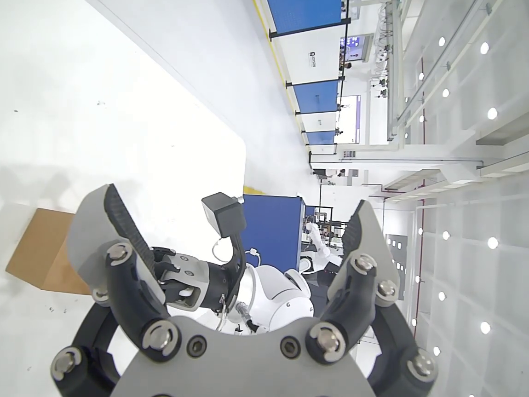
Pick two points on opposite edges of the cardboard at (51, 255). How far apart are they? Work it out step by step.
Real size ≈ 8.6 cm
Edges: (46, 289), (60, 211)
Size in the image = √((60 - 46)² + (289 - 211)²) = 79 px
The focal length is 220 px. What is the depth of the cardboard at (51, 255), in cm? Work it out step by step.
Distance = focal length · real size / size in the image = 220 · 8.6 / 79 = 23.9 cm
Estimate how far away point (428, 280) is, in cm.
672.0
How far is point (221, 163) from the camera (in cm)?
70.8
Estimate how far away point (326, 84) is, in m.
4.30
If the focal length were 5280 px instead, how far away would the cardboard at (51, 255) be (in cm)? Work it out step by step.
Distance = focal length · real size / size in the image = 5280 · 8.6 / 79 = 574.8 cm
